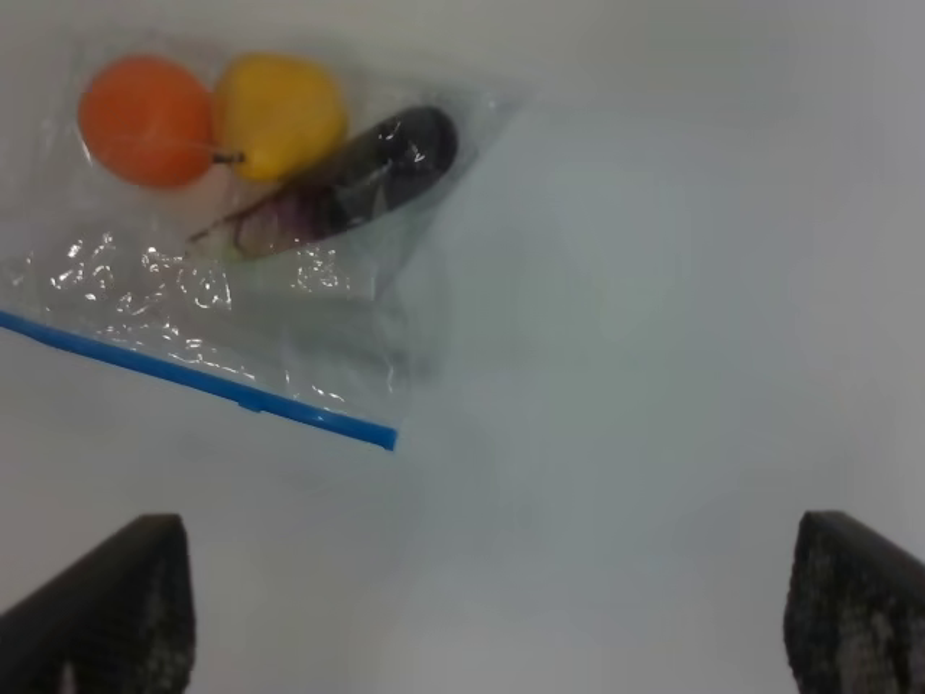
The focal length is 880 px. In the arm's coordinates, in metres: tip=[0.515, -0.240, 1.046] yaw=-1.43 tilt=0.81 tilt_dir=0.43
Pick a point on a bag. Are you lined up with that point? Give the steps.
Bag: pixel (190, 288)
Spot straight below the gripper: (646, 653)
Gap right in the picture ≈ -0.247 m
Gap up in the picture ≈ 0.207 m
Picture right, in the arm's axes = (cos(yaw), sin(yaw)) = (cos(-1.43), sin(-1.43)) = (0.140, -0.990)
Picture up, in the arm's axes = (-sin(yaw), cos(yaw)) = (0.990, 0.140)
Move = gap right × picture right + gap up × picture up = -0.247 × (0.140, -0.990) + 0.207 × (0.990, 0.140) = (0.170, 0.274) m
Goal = tip + move = (0.515, -0.240) + (0.170, 0.274) = (0.685, 0.034) m
Distance to move = √(0.170² + 0.274²) = 0.322 m
Lined up (within 0.02 m)? 0.322 ≥ 0.02, so no
